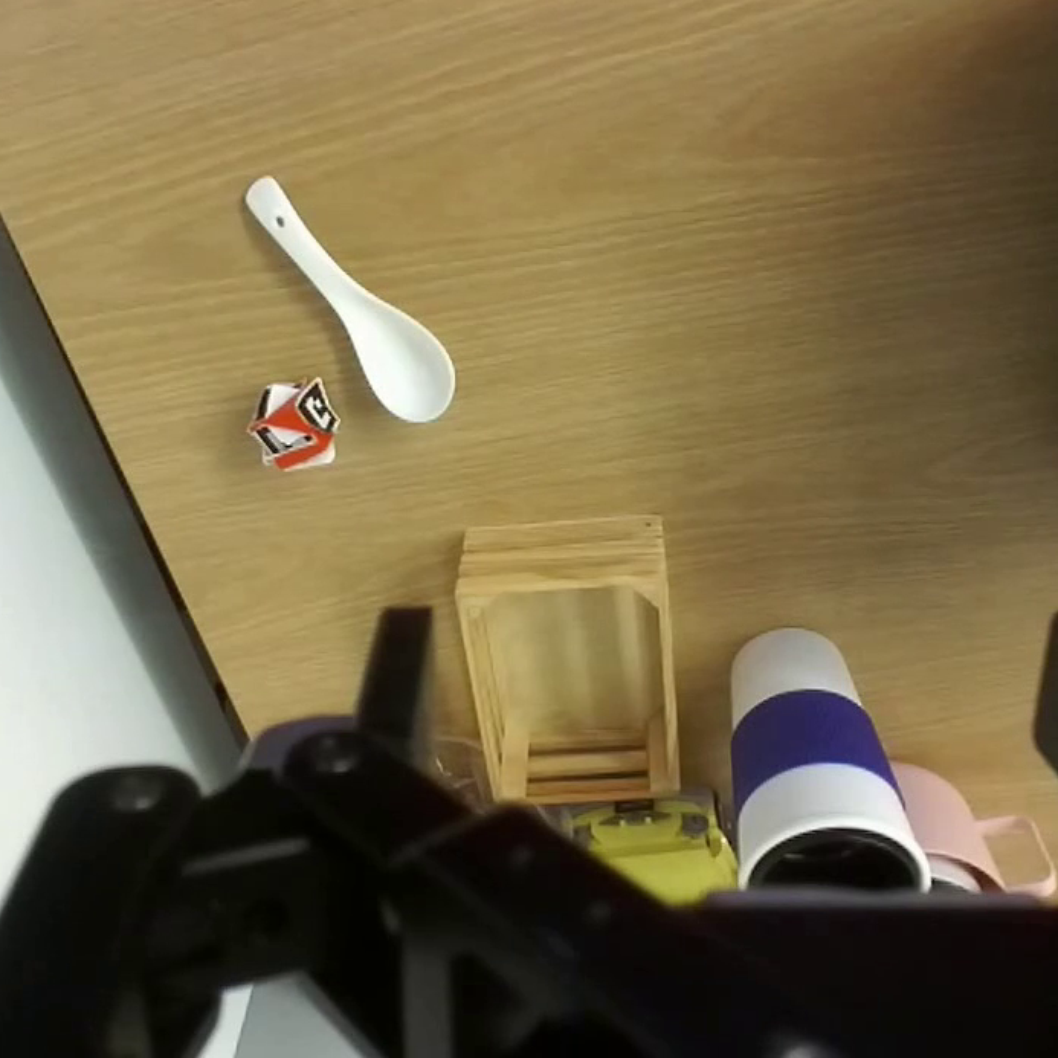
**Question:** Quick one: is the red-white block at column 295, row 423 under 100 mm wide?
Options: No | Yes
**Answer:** Yes

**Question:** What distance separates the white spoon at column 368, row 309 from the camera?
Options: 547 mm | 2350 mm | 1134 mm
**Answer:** 547 mm

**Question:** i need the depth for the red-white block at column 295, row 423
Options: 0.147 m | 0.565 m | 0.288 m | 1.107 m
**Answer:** 0.565 m

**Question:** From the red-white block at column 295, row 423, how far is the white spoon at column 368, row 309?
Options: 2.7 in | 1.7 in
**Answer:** 2.7 in

